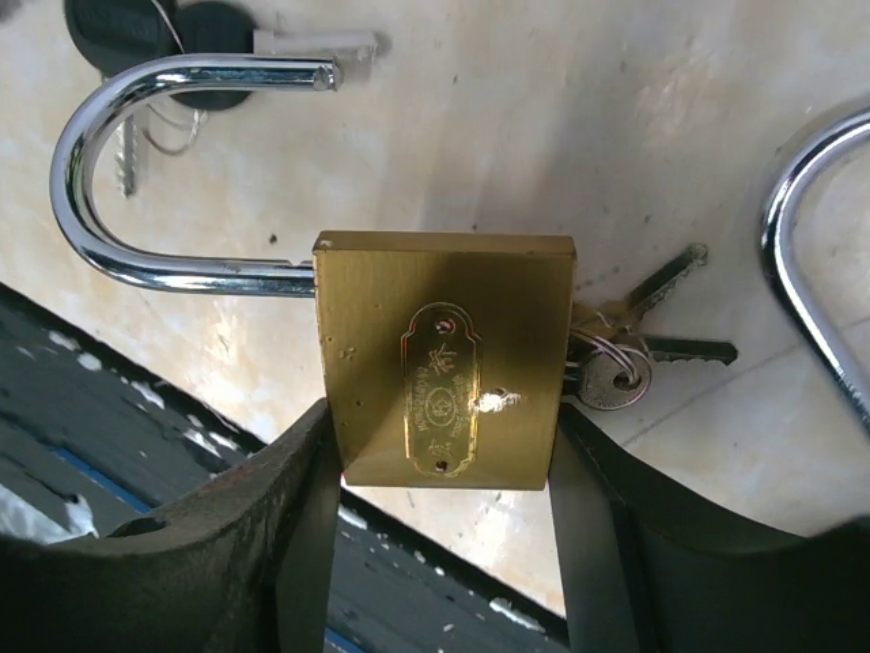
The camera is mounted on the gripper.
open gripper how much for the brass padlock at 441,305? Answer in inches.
1.9

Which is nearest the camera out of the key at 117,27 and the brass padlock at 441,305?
brass padlock

